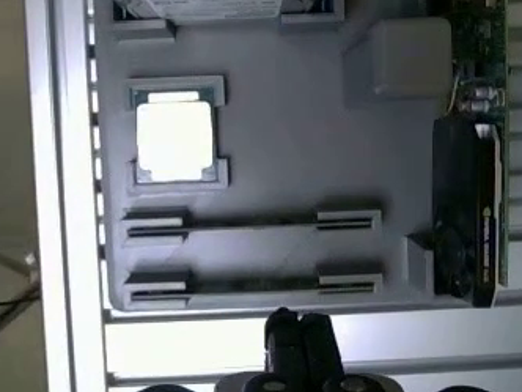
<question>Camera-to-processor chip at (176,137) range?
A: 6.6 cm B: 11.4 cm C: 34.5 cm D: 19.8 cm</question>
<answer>C</answer>
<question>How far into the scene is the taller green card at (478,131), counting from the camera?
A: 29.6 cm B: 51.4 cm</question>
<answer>A</answer>
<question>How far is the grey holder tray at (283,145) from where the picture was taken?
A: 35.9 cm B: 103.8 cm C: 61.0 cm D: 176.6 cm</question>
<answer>A</answer>
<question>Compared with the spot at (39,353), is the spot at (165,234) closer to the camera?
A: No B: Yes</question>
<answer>B</answer>
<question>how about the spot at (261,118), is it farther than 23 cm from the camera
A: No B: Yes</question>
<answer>B</answer>
